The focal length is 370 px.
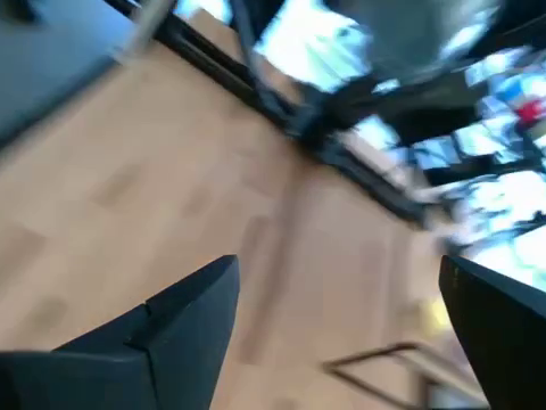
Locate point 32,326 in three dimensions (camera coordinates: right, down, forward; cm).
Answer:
(-25.2, 12.8, 41.3)

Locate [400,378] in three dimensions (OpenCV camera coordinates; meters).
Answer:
(0.228, 0.309, 0.630)

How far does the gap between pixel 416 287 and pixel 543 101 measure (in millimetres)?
2198

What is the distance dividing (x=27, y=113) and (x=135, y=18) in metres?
0.25

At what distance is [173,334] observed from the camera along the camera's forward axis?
0.219ft

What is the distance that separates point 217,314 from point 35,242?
0.45 meters

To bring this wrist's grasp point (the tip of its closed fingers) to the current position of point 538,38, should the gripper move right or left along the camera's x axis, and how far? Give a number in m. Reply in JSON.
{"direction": "right", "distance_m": 0.129}

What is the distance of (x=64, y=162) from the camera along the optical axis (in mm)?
514

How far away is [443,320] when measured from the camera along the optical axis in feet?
1.59

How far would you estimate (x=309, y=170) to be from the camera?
2.515ft

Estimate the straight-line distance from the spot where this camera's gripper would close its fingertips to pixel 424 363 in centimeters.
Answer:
44.7

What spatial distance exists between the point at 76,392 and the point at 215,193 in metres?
0.58

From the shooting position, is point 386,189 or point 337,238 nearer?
point 337,238

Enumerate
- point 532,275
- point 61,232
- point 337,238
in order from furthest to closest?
point 532,275
point 337,238
point 61,232

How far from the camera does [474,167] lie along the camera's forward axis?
239 mm

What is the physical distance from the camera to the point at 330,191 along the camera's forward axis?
2.528 feet

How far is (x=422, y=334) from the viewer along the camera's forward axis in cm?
49.0

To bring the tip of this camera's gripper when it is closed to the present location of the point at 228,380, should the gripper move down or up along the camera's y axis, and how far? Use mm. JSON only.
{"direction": "down", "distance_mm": 210}

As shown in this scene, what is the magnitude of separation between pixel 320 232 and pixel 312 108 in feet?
0.95

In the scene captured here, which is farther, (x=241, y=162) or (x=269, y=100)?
(x=269, y=100)

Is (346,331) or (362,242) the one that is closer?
(346,331)

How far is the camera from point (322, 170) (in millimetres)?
789

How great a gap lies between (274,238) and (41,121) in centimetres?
37.3

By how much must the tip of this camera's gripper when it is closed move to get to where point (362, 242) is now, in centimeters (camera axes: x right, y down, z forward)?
(16.4, 5.8, 64.2)

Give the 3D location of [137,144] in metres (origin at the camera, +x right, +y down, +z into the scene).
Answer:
(-0.205, -0.093, 0.585)

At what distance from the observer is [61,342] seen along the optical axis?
41.9 centimetres

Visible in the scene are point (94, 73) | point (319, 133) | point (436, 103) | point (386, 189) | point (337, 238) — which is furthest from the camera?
point (386, 189)
